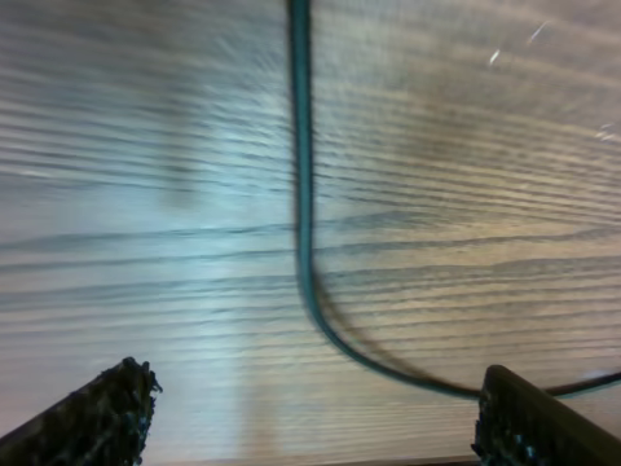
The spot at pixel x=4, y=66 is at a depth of 8 cm.
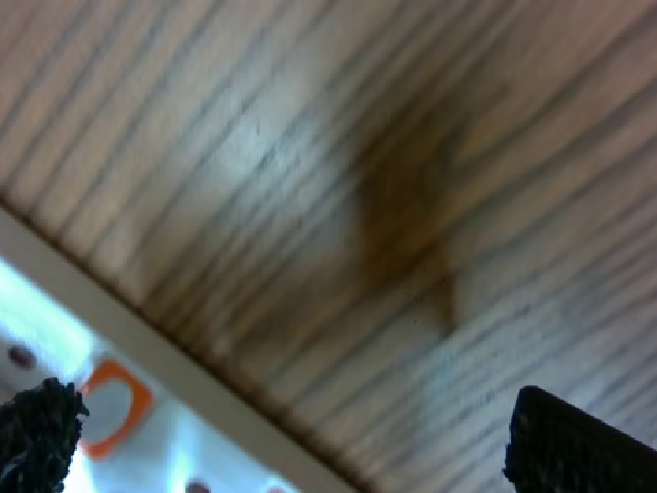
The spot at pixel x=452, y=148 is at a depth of 11 cm.
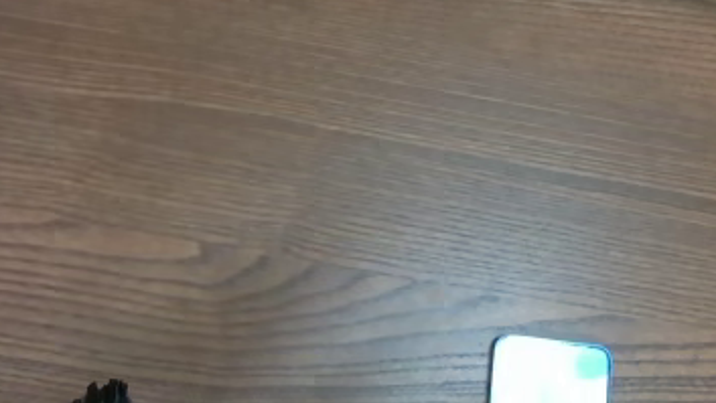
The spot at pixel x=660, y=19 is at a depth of 47 cm.
